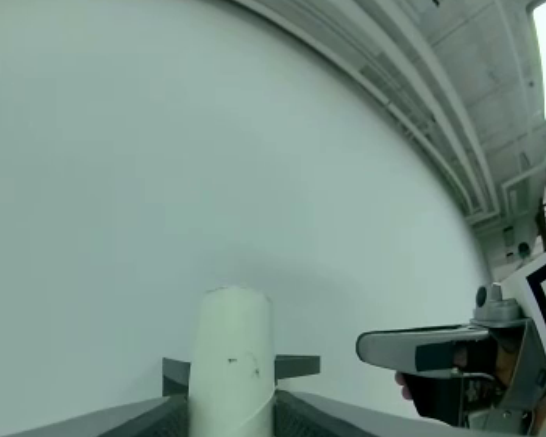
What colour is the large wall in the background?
The wall is white with a pale greenish-grey tint.
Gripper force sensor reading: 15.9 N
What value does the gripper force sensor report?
The gripper force sensor reports 15.9 N.
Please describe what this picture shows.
The picture shows a pale, roughly cylindrical object between the gripper's jaws in front of a large plain wall, with another gripper-like device held by a hand at the right and pipes along the ceiling above.
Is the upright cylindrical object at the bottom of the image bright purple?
No, the upright cylindrical object is white.
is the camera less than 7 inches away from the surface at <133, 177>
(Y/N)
N
